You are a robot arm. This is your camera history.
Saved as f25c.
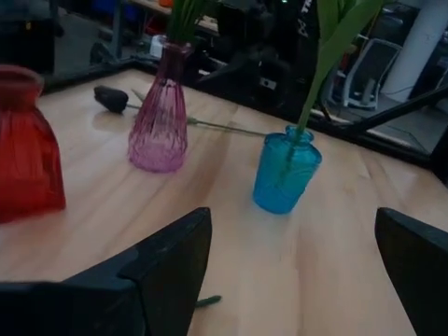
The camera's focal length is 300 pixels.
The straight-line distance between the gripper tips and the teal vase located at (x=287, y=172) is 0.23 m.
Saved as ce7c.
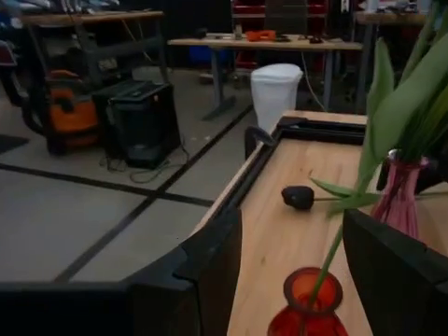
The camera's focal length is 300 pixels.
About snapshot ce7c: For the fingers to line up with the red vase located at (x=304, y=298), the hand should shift 0.01 m right.
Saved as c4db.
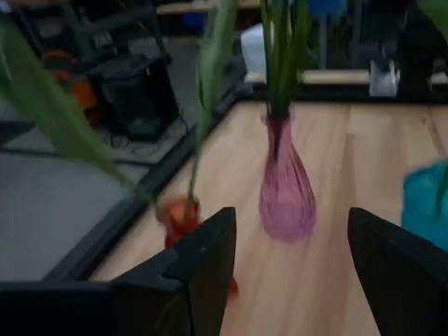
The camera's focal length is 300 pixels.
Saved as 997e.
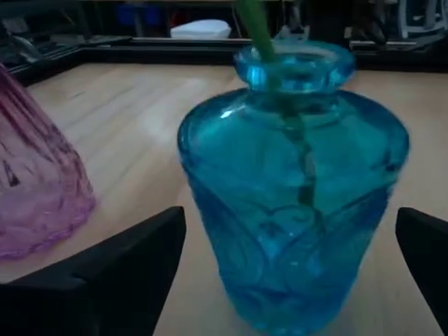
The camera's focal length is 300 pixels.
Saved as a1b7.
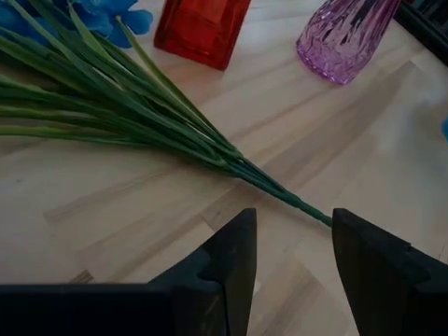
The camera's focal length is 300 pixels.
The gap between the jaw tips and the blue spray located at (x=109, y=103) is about 0.11 m.
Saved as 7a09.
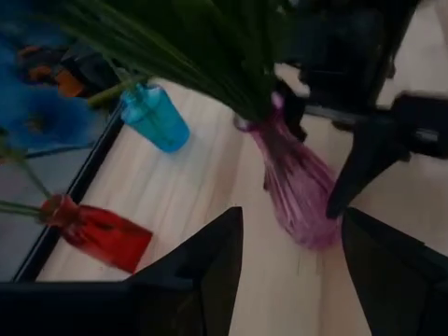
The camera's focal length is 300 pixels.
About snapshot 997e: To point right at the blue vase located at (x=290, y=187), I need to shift 0.00 m left and 0.03 m up.
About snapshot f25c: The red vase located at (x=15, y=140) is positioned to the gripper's left.
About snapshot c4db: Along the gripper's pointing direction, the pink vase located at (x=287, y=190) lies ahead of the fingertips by 0.21 m.
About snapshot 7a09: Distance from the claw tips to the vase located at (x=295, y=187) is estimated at 0.11 m.
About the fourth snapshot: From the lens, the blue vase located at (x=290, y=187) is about 0.07 m away.
